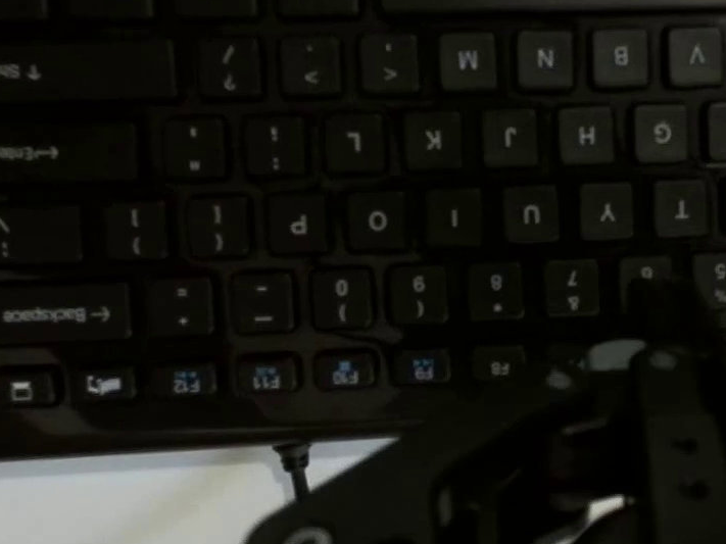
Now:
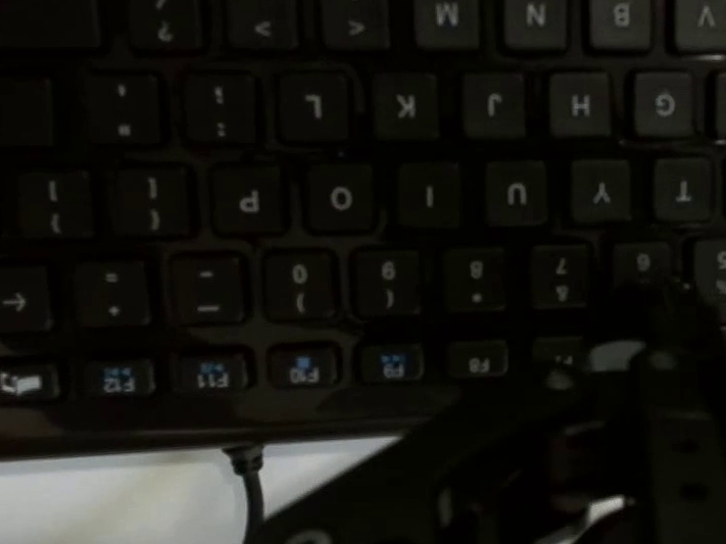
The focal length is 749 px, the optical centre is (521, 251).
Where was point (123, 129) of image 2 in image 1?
[193, 164]
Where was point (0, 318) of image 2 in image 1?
[88, 328]
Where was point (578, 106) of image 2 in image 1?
[584, 136]
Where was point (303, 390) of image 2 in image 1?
[345, 391]
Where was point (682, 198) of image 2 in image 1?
[681, 216]
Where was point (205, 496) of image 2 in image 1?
[259, 493]
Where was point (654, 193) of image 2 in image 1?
[654, 212]
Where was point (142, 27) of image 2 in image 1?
[211, 78]
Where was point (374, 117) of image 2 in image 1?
[406, 150]
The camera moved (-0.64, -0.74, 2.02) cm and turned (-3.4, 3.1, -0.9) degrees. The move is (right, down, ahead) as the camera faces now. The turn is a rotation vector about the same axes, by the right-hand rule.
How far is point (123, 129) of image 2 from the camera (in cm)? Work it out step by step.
Match in image 1: (193, 164)
Lens distortion: small
Corrected for the turn = (193, 164) rotated by (3.4, -3.1, 0.9) degrees = (142, 110)
Disparity in x = 142 - 123 = 19 px
Pixels from centre = 142 - 521 = -379 px
Depth = (focal length × move right - pixels from centre × move ahead) / disparity = (749 × (-0.64) - (-379) × 2.02) / 19 = (-479.36 - (-765.58)) / 19 = 286.22 / 19 = 15.1 cm
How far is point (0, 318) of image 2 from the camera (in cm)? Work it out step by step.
Match in image 1: (88, 328)
Lens distortion: small
Corrected for the turn = (88, 328) rotated by (3.4, -3.1, 0.9) degrees = (33, 278)
Disparity in y = 278 - 318 = -40 px
Pixels from centre = 278 - 251 = 27 px
Depth = (focal length × move down - pixels from centre × move ahead) / disparity = (749 × (-0.74) - 27 × 2.02) / (-40) = (-554.26 - 54.54) / (-40) = -608.8 / (-40) = 15.2 cm
